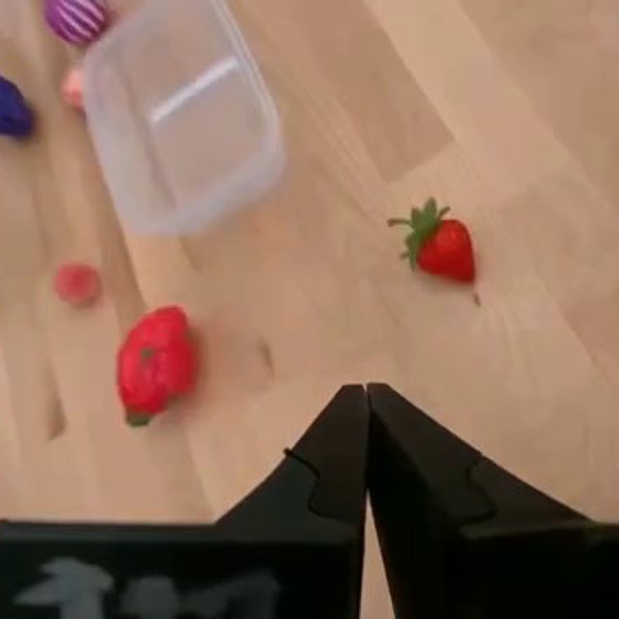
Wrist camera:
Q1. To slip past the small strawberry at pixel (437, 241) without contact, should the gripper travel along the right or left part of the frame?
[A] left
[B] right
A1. A

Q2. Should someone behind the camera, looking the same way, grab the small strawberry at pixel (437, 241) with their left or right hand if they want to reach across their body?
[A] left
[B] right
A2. A

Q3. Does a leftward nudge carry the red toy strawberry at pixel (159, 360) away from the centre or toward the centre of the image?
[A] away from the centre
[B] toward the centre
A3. A

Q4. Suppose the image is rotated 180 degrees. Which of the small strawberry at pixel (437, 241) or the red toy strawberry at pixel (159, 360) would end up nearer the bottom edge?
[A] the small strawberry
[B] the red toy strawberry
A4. A

